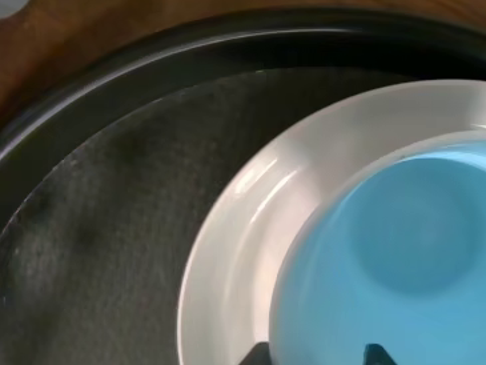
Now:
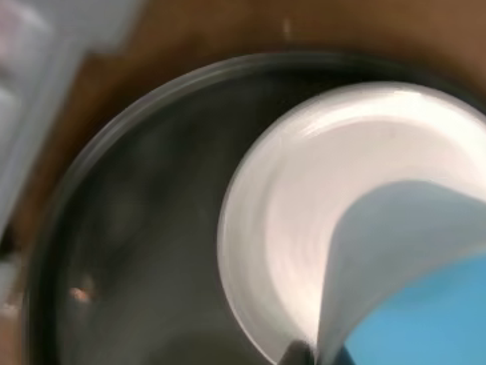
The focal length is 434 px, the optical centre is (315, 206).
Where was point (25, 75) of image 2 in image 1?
out of view
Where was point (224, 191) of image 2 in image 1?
[188, 238]
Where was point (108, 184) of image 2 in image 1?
[15, 223]
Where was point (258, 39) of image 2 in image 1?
out of view
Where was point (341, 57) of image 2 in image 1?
[377, 28]
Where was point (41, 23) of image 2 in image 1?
out of view
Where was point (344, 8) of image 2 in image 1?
out of view
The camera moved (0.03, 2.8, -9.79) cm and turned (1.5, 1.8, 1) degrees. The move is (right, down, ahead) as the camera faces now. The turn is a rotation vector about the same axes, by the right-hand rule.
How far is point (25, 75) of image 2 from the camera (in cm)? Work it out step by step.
In image 1: out of view, so can't triangulate
Depth by eye ≈ 21.0 cm
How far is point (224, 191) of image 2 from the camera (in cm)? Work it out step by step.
In image 1: (188, 238)
Lens distortion: small
With the camera's turn undone = (188, 238) rotated by (-1.5, -1.8, -1) degrees = (173, 252)
Shift in y = 252 - 191 = 61 px
Pixels from centre = 252 - 206 = 46 px
Depth = (focal length * move down - pixels from centre * move ahead) / shift = (434 * 2.8 - 46 * (-9.79)) / 61 = (1215.2 - (-450.34)) / 61 = 1665.54 / 61 = 27.3 cm
